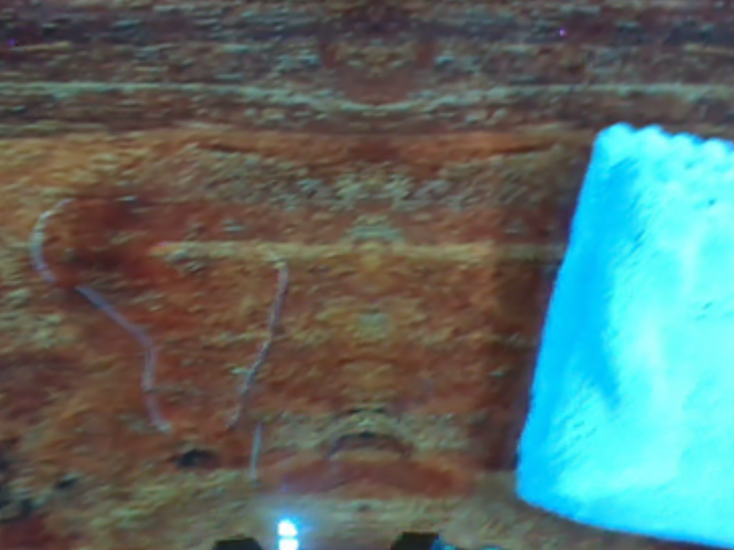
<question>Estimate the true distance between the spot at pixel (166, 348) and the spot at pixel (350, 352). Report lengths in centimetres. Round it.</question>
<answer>Approx. 8 centimetres.</answer>
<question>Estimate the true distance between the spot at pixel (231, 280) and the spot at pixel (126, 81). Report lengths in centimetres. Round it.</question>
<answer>Approx. 10 centimetres.</answer>
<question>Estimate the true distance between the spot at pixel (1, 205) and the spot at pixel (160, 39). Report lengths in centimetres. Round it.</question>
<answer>Approx. 10 centimetres.</answer>
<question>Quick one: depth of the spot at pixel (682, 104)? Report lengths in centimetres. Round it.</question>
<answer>Approx. 40 centimetres.</answer>
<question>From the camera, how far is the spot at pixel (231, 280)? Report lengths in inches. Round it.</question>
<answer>Approx. 15 inches.</answer>
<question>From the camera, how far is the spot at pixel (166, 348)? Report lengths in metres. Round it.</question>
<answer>Approx. 0.39 metres.</answer>
